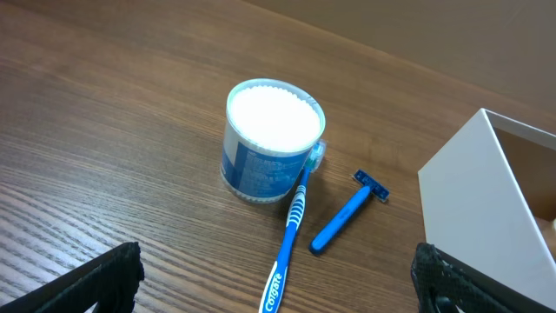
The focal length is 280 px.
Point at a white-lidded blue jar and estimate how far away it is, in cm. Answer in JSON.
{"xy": [259, 168], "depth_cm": 22.3}
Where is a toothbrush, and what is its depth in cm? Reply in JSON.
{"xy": [273, 292], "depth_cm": 21.1}
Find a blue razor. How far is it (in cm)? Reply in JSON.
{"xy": [371, 188], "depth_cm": 29.8}
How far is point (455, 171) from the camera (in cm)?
27.4
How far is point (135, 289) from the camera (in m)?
0.093
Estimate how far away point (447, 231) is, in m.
0.252
